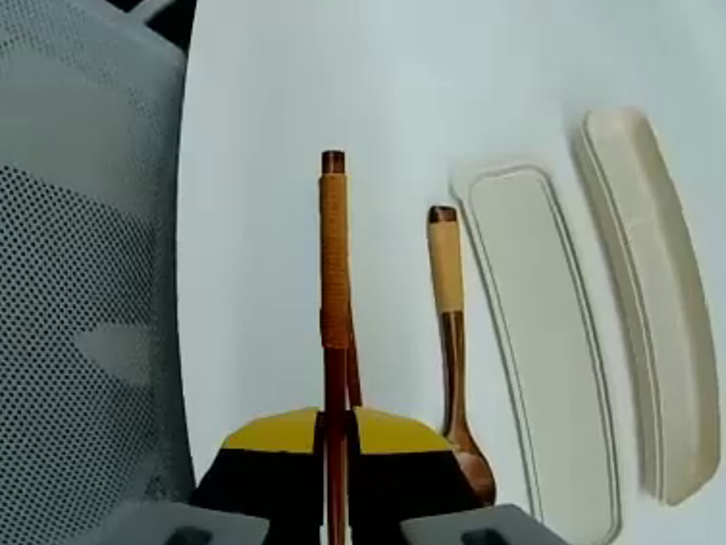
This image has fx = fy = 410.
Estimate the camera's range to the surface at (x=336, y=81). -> 230 mm
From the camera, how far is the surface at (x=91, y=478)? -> 178 mm
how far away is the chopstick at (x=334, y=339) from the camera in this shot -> 126 mm
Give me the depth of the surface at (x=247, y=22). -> 244 mm
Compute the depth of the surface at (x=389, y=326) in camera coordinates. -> 206 mm
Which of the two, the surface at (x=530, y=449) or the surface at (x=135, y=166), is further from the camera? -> the surface at (x=135, y=166)
